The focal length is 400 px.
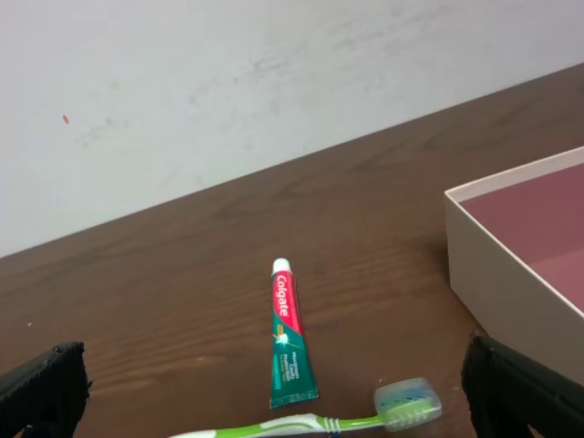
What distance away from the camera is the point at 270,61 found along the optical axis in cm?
54.8

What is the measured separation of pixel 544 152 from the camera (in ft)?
1.503

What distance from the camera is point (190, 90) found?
1.793 feet

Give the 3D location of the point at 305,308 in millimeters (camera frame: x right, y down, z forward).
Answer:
(12, 78, 348)

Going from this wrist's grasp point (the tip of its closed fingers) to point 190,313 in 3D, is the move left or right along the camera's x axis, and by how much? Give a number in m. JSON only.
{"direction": "left", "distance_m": 0.093}

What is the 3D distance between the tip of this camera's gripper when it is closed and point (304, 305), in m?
0.261

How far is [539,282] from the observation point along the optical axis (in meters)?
0.200

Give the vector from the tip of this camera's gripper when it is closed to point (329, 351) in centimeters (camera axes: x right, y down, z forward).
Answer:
(3.5, 6.7, 21.0)

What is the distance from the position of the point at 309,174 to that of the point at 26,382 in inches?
20.16

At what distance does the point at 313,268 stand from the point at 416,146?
0.869 ft

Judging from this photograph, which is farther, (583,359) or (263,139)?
(263,139)

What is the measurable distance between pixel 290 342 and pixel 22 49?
50.1 centimetres

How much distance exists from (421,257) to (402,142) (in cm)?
25.4

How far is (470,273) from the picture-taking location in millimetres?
293

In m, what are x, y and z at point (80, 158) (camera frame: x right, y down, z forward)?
(-0.312, -0.089, 0.563)

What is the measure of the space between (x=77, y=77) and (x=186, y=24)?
163 mm

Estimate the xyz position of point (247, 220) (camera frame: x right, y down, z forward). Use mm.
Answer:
(-57, 2, 503)

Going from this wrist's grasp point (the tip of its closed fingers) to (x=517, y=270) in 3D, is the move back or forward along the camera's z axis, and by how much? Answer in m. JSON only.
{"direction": "forward", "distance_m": 0.125}

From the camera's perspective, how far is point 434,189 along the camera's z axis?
1.491ft

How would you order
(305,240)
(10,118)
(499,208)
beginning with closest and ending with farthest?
(499,208) → (305,240) → (10,118)

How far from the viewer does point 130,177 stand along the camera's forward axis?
59.0cm

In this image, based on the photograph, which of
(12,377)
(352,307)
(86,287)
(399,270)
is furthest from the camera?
(86,287)

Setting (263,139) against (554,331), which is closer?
(554,331)

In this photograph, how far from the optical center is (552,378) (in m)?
0.074

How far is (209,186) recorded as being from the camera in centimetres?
62.2

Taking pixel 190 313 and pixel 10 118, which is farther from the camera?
pixel 10 118

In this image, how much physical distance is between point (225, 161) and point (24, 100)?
286 mm
